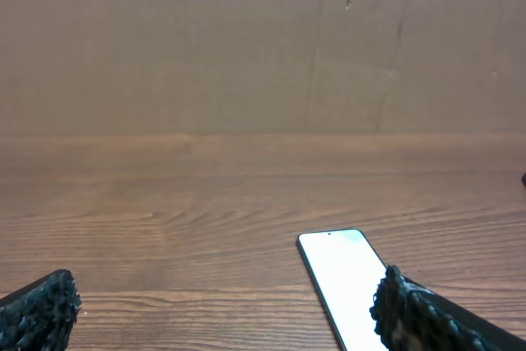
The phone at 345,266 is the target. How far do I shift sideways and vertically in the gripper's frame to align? right by 114 mm; down by 150 mm
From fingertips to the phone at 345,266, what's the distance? approximately 258 mm
